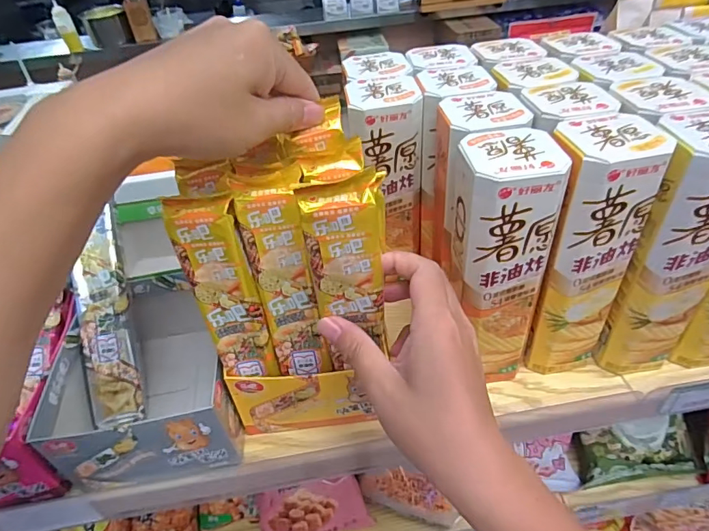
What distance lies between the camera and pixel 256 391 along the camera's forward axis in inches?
13.81

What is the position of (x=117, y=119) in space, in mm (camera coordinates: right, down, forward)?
(-105, -65, 208)

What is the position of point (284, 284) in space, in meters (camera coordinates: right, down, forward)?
(-0.047, 0.013, 0.312)

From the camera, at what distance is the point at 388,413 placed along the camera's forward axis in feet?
0.865

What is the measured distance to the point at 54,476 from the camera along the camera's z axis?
1.156 ft

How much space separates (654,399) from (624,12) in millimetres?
619

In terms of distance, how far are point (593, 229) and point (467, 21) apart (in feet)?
7.247

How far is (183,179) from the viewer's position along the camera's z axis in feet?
1.106

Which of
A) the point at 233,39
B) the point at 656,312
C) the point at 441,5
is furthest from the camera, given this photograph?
the point at 441,5

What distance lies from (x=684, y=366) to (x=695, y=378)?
0.015 m

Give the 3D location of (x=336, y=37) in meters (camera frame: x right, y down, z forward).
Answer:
(-0.086, -1.085, 2.220)

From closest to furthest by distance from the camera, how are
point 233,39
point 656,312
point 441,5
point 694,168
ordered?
point 233,39 → point 694,168 → point 656,312 → point 441,5

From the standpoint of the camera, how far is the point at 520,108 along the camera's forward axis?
1.112 ft

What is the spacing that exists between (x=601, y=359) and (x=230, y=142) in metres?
0.356

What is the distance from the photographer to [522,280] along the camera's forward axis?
33.1 cm

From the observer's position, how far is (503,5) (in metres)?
2.169

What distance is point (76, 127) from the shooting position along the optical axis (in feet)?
0.660

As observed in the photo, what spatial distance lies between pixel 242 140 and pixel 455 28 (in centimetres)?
221.7

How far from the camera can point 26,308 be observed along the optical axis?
19.9 centimetres

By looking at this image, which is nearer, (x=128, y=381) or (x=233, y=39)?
(x=233, y=39)

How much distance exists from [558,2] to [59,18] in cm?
228.3

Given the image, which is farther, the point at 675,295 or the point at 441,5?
the point at 441,5

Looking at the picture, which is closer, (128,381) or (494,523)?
(494,523)
